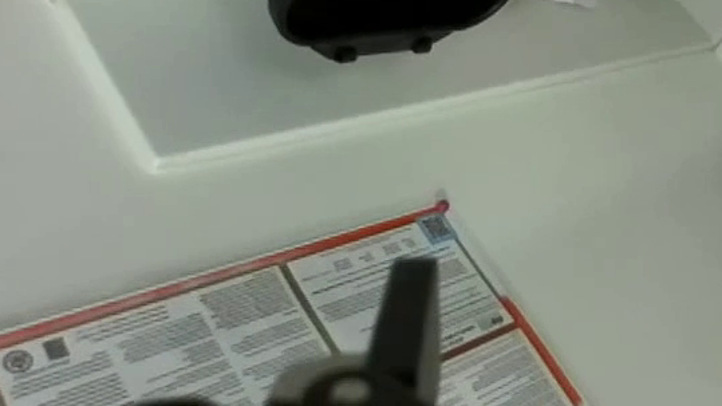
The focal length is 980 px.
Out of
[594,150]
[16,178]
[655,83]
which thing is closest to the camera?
[16,178]

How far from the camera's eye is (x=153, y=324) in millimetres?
586

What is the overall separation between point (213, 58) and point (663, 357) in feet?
1.30

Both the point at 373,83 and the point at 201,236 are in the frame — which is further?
the point at 373,83

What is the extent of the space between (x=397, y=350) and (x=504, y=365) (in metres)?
0.54

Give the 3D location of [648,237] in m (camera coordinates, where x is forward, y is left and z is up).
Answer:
(0.799, -0.241, -0.030)

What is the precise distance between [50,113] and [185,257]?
5.11 inches

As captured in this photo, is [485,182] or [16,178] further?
[485,182]

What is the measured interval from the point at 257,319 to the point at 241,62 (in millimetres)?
212

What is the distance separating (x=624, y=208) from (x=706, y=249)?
0.272ft

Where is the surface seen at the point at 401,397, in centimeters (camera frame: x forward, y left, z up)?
(11.6, -0.5, -2.3)

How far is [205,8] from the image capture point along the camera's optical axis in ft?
2.48

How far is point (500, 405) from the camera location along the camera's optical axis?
2.082 feet

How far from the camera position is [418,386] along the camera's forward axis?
129 millimetres

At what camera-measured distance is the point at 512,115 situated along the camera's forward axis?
0.83 m

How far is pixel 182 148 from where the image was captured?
2.175 ft

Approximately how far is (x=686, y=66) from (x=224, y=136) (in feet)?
1.78

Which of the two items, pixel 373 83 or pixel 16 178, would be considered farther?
pixel 373 83

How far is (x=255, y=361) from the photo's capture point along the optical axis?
0.59 metres

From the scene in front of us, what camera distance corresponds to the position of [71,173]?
63.3 centimetres

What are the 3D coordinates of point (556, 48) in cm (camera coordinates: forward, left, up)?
(90.2, -18.3, 14.4)

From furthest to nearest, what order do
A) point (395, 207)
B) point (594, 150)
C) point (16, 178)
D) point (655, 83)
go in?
point (655, 83), point (594, 150), point (395, 207), point (16, 178)

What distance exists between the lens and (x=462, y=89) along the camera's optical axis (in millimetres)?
810
